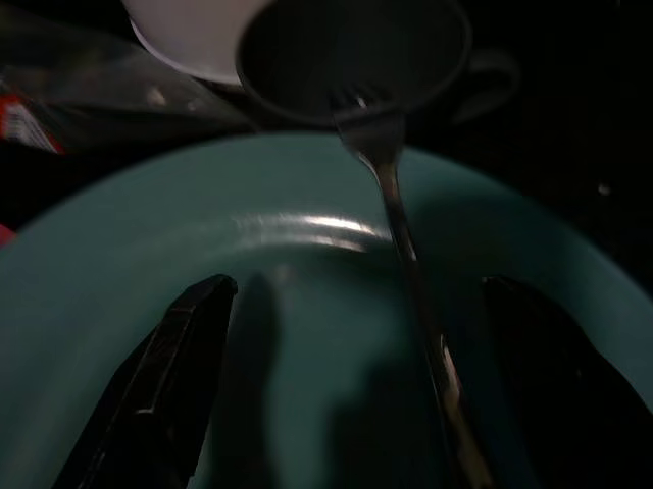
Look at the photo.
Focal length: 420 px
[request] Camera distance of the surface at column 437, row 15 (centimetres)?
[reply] It's about 17.7 cm away.
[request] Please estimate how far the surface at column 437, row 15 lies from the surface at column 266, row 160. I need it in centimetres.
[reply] I'd say 10.4 cm.
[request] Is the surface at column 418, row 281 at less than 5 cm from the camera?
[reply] No.
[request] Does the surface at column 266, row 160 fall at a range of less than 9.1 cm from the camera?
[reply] No.
